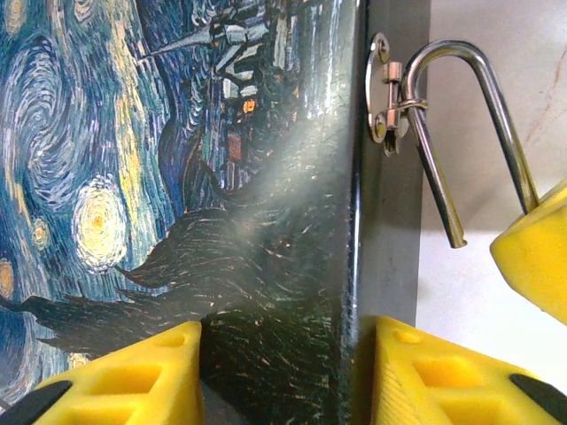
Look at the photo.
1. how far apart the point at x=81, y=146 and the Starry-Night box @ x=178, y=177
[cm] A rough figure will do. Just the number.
5
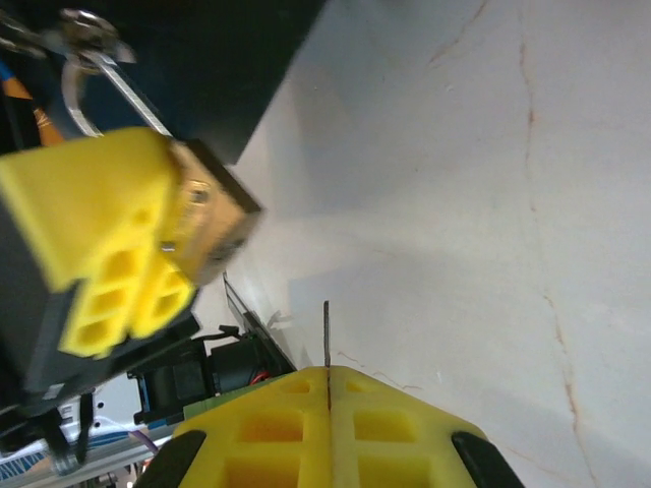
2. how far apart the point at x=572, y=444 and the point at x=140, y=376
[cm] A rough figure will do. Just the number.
42
